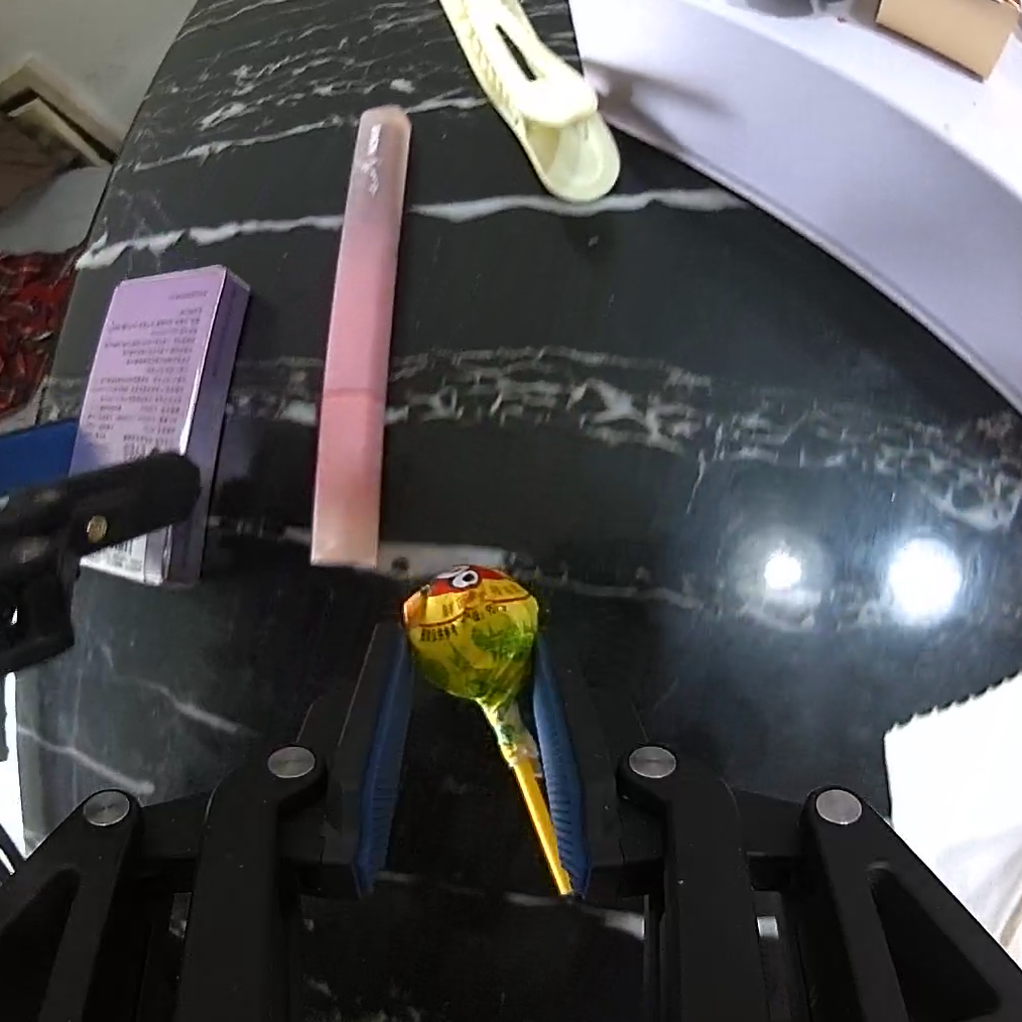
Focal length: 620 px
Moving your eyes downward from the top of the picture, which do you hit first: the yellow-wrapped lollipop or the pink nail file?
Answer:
the pink nail file
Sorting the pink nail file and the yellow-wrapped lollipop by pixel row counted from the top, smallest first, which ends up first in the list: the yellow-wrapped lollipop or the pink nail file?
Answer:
the pink nail file
